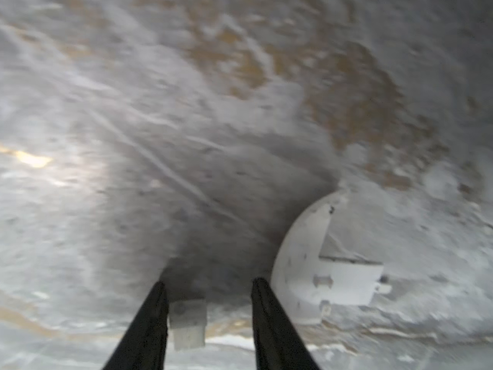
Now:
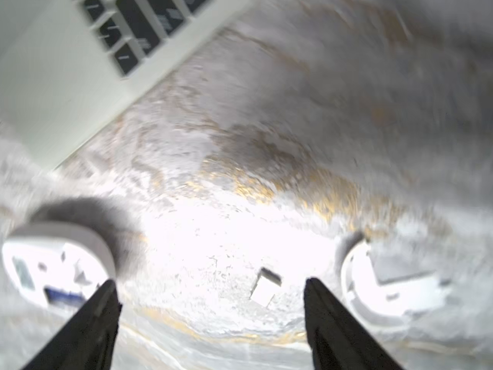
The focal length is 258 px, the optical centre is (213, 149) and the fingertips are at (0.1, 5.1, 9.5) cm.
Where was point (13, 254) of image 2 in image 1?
out of view
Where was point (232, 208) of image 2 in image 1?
[171, 93]
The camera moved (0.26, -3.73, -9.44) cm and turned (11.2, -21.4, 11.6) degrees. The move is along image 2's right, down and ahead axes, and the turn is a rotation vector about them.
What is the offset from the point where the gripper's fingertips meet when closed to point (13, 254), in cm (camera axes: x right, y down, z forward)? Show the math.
In image 1: out of view, so can't triangulate
Estimated depth ≈ 17.9 cm
Right of the camera ≈ -13.9 cm
Down from the camera ≈ 6.8 cm
Offset = (right, down, depth) - fingertips = (-13.9, 6.8, 17.9) - (0.1, 5.1, 9.5) = (-14.0, 1.7, 8.4) cm
Would the fingertips close on that exact spot? no
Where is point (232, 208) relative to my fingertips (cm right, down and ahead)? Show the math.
In image 1: (171, 93)
Lens distortion: small, but non-square pixels can throw off triangulation
Estimated depth ≈ 17.2 cm
Right of the camera ≈ 1.3 cm
Down from the camera ≈ 3.6 cm
Offset = (right, down, depth) - fingertips = (1.3, 3.6, 17.2) - (0.1, 5.1, 9.5) = (1.2, -1.5, 7.7) cm
Would the fingertips close on that exact spot? no
